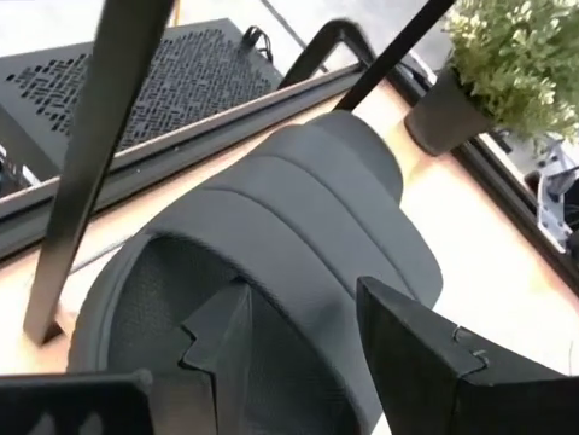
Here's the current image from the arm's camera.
1. The spot at 472,349 or the spot at 577,28, farther from camera?
The spot at 577,28
2. which one is more distant the spot at 3,70 or the spot at 24,50
The spot at 24,50
3. Camera distance of the spot at 228,120?
28.1 cm
4. How much distance separates the camera from the spot at 202,216?
11.6 cm
5. So how far away from us is the spot at 419,380 in this picture?
7.3 cm
